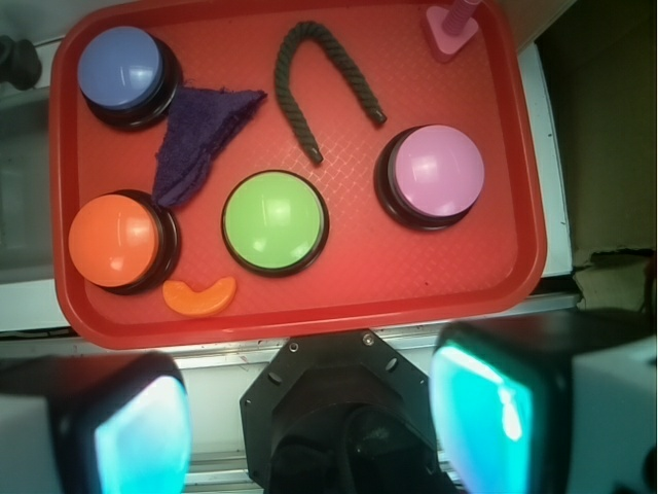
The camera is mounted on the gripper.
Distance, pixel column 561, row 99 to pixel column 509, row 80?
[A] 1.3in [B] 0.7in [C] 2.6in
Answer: [C]
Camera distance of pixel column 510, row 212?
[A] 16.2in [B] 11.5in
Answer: [B]
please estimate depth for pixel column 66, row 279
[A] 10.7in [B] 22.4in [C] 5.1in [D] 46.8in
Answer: [A]
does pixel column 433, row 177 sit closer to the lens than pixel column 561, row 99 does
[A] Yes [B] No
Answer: [A]
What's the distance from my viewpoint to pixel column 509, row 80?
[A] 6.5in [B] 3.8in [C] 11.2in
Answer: [C]
